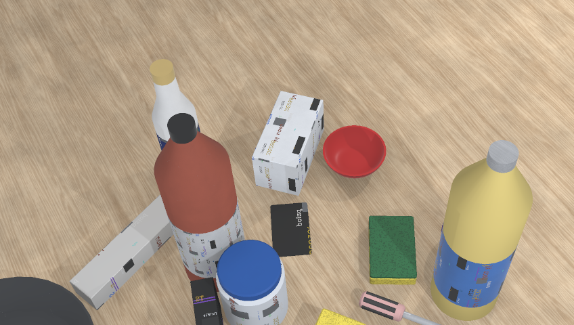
the spot at (285, 129) depth from viewpoint = 45 inches
spatial distance the bottle at (198, 196) to the bowl at (354, 151) = 15 inches
the bottle at (198, 196) depth from viewpoint = 35 inches
line length the spot at (96, 109) to the jar at (252, 284) = 19 inches
spatial distance the spot at (218, 267) to the spot at (285, 129) = 10 inches
